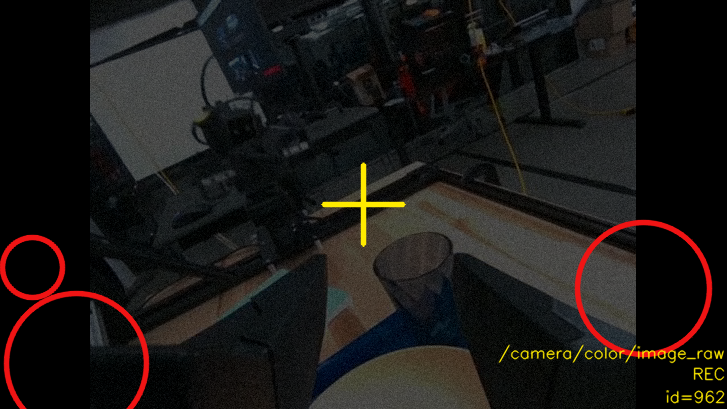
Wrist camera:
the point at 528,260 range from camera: 0.51 m
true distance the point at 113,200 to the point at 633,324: 3.61 m
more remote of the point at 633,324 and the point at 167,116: The point at 167,116
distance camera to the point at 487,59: 2.61 m
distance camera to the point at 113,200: 3.07 m
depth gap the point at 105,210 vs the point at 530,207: 2.46 m
